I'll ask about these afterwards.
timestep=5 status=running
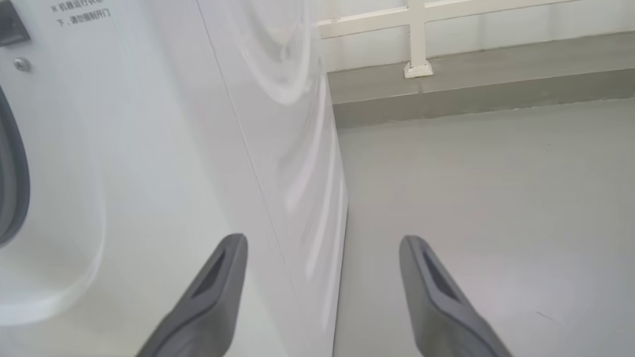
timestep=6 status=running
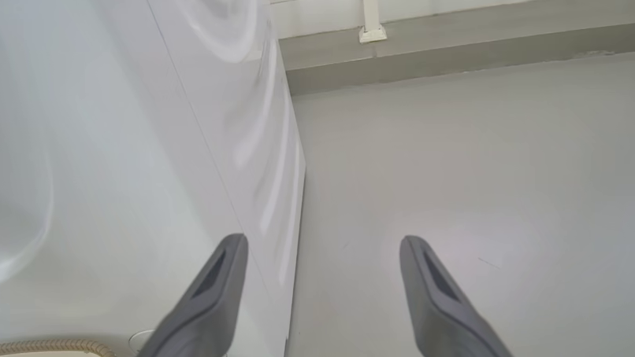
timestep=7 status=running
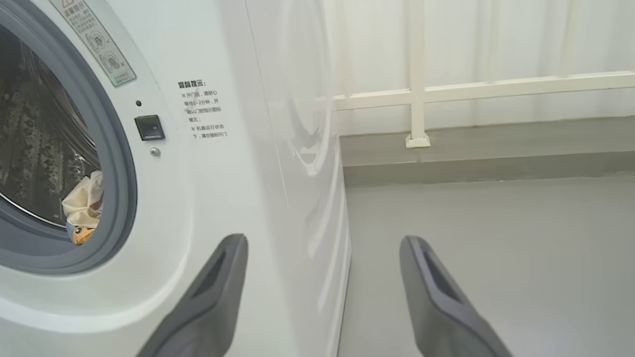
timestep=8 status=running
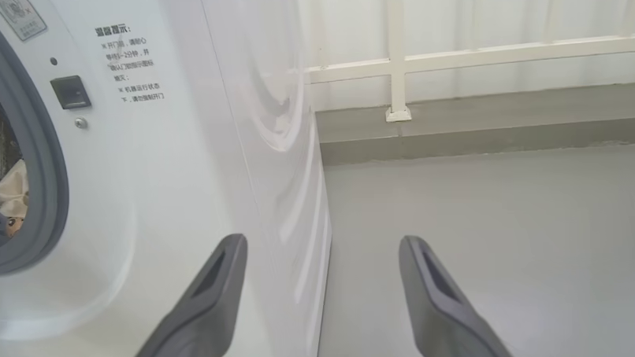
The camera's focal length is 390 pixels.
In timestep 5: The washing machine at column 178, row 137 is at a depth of 22.3 cm.
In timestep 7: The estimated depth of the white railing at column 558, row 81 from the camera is 114.9 cm.
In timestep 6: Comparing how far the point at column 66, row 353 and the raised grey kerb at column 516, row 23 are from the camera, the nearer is the point at column 66, row 353.
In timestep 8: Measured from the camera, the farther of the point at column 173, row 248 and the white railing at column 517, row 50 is the white railing at column 517, row 50.
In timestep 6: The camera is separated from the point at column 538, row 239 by 58.2 cm.
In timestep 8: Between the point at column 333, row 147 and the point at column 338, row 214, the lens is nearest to the point at column 338, row 214.
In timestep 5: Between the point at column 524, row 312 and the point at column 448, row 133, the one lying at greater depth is the point at column 448, row 133.
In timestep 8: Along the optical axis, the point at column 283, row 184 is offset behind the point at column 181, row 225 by 15.2 cm.
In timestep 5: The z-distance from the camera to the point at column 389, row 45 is 118.0 cm.
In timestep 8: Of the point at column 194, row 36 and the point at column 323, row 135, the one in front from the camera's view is the point at column 194, row 36.
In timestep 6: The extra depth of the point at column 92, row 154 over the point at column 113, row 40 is 4.3 cm.
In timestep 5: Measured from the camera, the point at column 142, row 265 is 29.1 cm away.
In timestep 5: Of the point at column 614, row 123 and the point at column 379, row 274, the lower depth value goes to the point at column 379, row 274.
